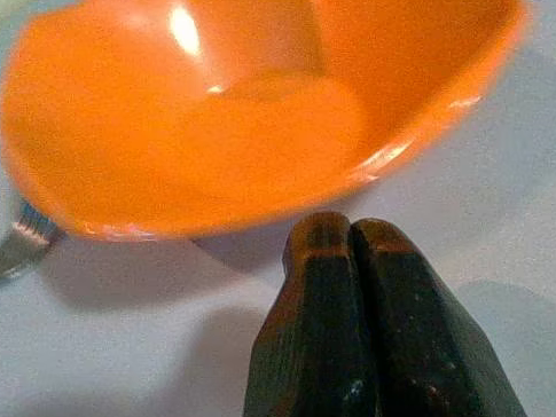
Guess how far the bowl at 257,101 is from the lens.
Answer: I'd say 21.8 centimeters.
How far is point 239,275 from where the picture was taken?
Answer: It's 15.4 centimeters away.
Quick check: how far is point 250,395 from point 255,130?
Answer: Estimated: 15.7 centimeters.
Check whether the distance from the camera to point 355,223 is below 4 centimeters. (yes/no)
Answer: no
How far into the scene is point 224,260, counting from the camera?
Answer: Estimated at 15.9 centimeters.
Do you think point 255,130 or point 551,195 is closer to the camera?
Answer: The closer one is point 551,195.
